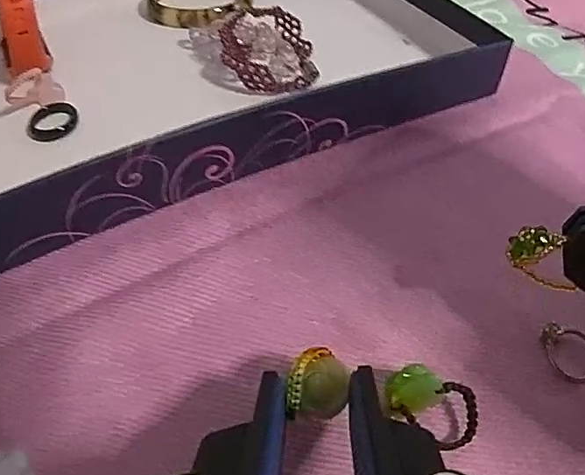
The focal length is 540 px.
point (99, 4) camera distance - 28.2 cm
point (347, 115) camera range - 20.0 cm
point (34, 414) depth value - 13.0 cm
